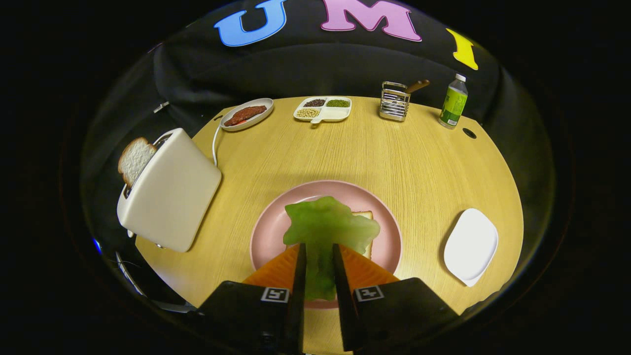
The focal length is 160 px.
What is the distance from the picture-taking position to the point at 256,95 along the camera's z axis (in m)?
0.568

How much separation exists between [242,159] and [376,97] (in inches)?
20.99

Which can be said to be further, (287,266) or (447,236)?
(447,236)

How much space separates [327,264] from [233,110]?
2.152 ft

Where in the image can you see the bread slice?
(365, 214)

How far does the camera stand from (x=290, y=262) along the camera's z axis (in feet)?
0.359

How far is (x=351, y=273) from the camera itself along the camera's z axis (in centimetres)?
9.3

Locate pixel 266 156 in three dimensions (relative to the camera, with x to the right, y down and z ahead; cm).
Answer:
(-12.1, -7.2, 35.0)

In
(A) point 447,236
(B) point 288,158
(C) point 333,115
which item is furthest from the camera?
(C) point 333,115

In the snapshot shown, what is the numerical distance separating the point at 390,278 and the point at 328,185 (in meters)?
0.173

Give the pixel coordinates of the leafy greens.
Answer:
(326,228)

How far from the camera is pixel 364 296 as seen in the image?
0.198ft

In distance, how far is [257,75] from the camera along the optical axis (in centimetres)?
47.1

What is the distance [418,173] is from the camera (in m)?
0.272

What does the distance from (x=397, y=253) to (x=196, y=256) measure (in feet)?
1.145

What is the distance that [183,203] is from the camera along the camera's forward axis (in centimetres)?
20.1

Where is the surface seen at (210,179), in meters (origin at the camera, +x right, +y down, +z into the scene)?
(-0.213, -0.011, 0.263)

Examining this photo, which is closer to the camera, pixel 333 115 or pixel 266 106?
pixel 333 115

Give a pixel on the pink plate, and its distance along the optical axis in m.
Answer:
[268,231], 0.209 m

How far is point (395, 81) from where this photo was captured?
0.430 m

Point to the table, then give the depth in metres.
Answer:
(345, 153), 0.324 metres
